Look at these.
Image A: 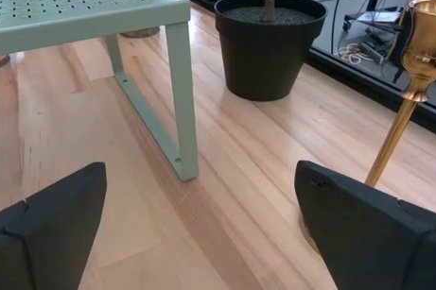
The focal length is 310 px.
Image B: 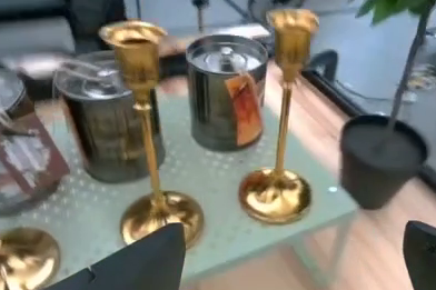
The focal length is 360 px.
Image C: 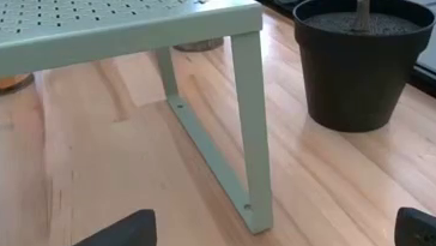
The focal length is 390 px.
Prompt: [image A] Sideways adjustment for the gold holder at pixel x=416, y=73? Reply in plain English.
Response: 10.2cm to the right, more or less.

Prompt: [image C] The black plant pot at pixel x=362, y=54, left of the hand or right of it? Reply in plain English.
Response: Right!

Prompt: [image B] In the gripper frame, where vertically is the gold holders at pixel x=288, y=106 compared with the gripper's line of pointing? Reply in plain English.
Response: A correction of 1.1cm up.

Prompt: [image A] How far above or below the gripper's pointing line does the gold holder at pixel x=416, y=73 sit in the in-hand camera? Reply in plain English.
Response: Just 2.8cm up.

